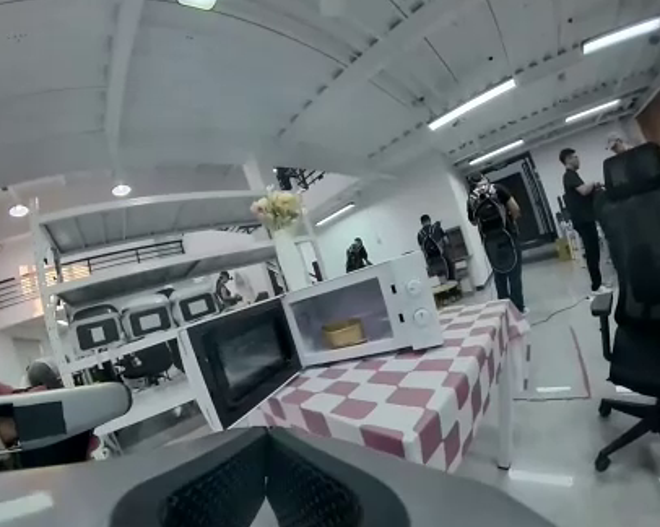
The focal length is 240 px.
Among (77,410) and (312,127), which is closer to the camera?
(77,410)

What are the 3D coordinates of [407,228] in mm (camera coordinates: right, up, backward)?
(1499, 692, -4916)

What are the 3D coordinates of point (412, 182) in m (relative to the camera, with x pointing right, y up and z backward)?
(1.621, 1.583, -4.914)

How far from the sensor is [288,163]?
313.1cm

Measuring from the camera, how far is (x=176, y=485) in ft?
0.138

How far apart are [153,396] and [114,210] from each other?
4.013 ft

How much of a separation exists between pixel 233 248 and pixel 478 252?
15.144 feet

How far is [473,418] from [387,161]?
456.8cm

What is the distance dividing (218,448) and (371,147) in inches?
178.94

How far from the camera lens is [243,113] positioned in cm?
231.8

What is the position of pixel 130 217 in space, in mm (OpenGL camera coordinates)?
(-1294, 372, -1321)

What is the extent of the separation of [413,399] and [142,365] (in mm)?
2881

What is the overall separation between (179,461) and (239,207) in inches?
84.10

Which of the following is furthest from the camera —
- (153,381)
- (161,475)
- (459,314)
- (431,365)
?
(153,381)

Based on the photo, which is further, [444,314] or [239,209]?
[239,209]

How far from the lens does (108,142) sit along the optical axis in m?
1.499

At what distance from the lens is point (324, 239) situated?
5.461 m

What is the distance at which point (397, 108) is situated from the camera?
3.164 m

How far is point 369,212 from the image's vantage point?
206.31 inches

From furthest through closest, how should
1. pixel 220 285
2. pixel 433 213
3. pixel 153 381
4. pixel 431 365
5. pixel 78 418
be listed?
pixel 433 213
pixel 220 285
pixel 153 381
pixel 431 365
pixel 78 418

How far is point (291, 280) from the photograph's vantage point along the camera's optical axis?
31.32 inches

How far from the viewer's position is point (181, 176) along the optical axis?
258.2cm

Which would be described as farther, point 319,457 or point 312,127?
point 312,127
